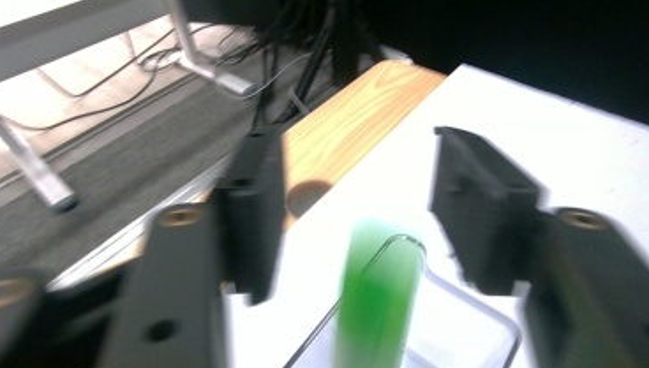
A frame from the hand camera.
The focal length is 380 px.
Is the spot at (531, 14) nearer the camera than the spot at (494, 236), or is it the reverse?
the spot at (494, 236)
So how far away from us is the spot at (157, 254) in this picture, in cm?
6.8 centimetres
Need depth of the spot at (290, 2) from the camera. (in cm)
152.9 centimetres
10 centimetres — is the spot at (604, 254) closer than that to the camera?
yep
